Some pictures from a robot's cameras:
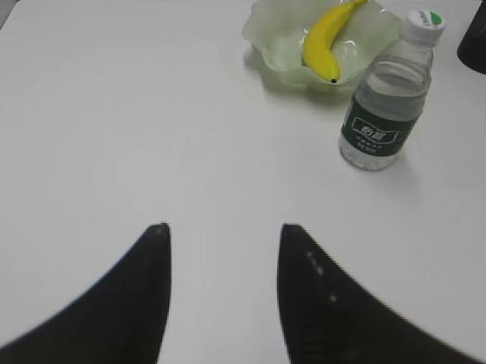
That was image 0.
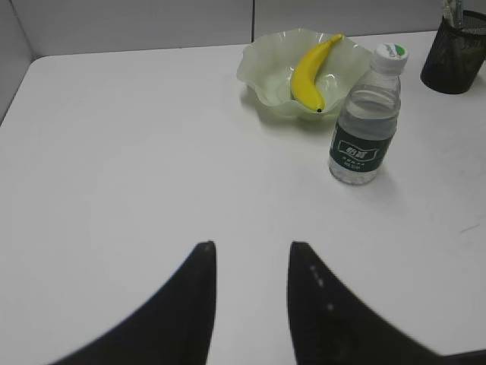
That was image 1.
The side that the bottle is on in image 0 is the right.
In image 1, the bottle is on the right.
